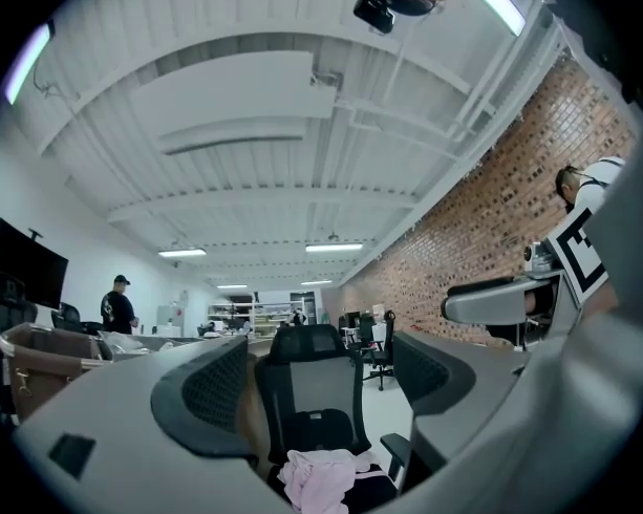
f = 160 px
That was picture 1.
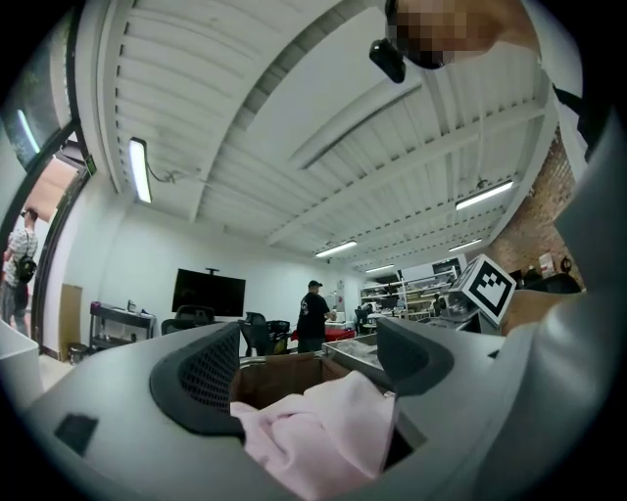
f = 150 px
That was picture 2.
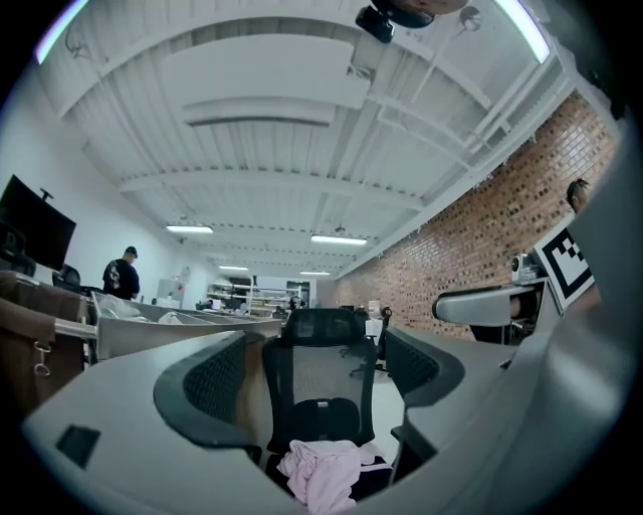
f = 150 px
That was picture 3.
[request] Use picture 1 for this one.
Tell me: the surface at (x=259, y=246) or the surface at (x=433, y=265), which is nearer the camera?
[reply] surface at (x=433, y=265)
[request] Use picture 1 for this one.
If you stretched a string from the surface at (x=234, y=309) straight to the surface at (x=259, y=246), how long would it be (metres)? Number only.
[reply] 2.74
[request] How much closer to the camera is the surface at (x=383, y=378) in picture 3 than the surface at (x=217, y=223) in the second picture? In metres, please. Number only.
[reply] 1.10
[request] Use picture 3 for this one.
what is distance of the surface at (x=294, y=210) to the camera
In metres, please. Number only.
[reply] 2.88
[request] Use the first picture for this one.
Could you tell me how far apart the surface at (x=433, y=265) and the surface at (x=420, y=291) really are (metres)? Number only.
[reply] 0.55
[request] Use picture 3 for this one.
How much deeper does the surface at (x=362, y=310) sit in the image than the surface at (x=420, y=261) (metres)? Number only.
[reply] 1.45
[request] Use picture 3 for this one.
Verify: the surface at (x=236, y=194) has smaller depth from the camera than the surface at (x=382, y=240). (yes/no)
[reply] yes
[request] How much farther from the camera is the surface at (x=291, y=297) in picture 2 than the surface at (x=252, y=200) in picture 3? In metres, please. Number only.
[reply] 1.35
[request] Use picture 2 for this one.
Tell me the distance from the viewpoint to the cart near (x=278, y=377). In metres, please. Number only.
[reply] 0.35
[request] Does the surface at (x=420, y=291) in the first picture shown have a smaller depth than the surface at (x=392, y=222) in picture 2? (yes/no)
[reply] yes
